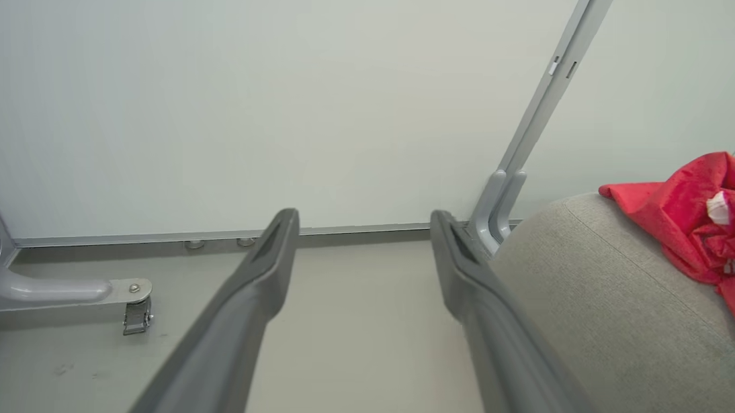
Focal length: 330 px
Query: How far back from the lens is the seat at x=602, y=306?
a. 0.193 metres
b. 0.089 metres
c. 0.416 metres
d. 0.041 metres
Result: c
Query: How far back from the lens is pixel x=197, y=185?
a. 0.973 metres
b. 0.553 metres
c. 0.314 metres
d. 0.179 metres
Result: b
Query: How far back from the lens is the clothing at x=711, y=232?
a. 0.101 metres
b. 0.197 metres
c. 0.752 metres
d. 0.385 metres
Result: d
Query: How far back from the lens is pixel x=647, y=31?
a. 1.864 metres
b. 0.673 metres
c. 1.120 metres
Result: b
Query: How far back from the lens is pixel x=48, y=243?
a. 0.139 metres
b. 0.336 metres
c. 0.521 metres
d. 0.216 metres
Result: c
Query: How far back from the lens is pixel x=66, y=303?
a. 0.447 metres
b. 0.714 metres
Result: a
